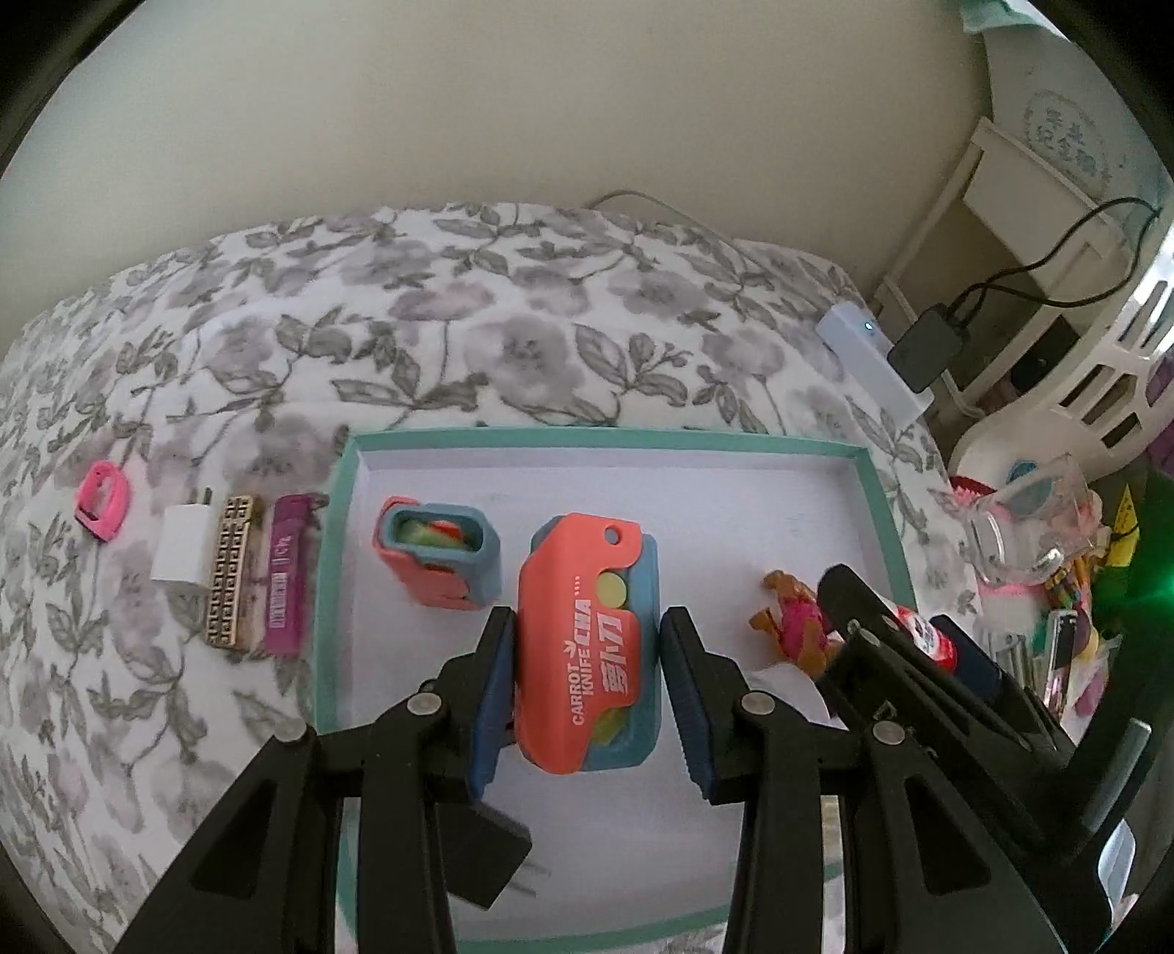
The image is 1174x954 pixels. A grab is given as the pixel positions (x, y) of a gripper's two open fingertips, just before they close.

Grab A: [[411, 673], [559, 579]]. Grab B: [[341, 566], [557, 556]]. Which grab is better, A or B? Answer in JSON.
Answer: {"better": "B", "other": "slips"}

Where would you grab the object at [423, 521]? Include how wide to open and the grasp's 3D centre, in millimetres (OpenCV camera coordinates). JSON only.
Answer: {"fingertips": [[372, 605], [517, 519]], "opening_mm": 65, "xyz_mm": [-53, 22, 163]}

